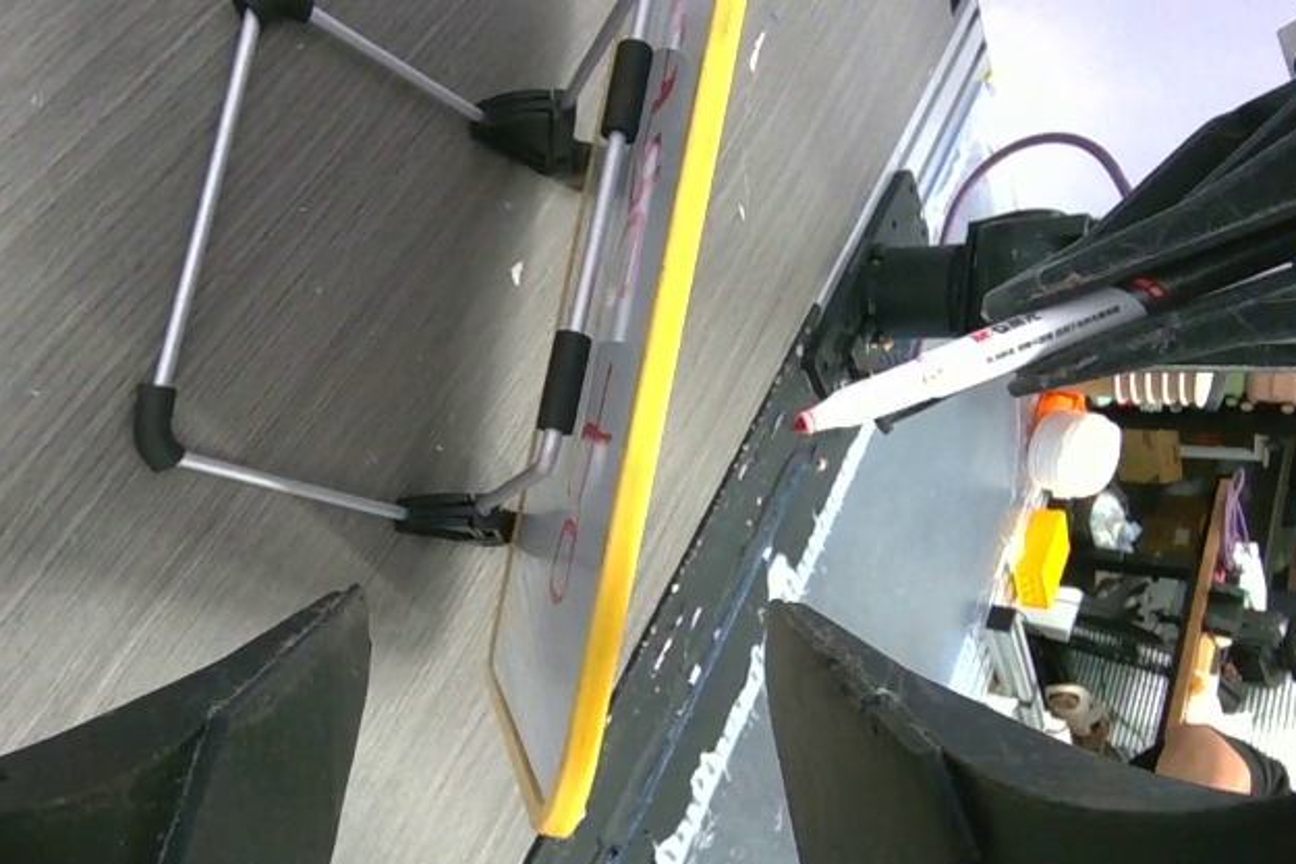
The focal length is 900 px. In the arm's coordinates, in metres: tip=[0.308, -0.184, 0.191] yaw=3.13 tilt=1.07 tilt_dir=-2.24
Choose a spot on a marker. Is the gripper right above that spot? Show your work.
Marker: at (996, 351)
Where the gripper would land: (128, 523)
Error right in the picture ≈ 0.087 m
Error up in the picture ≈ 0.045 m
Picture right, in the arm's axes = (cos(yaw), sin(yaw)) = (cos(3.13), sin(3.13)) = (-1.000, 0.012)
Picture up, in the arm's axes = (-sin(yaw), cos(yaw)) = (-0.012, -1.000)
Move = error right × picture right + error up × picture up = 0.087 × (-1.000, 0.012) + 0.045 × (-0.012, -1.000) = (-0.088, -0.044) m
Goal = tip + move = (0.308, -0.184) + (-0.088, -0.044) = (0.220, -0.228) m
Length of the move = √((-0.088)² + (-0.044)²) = 0.098 m
Lined up (within 0.02 m)? 0.098 ≥ 0.02, so no
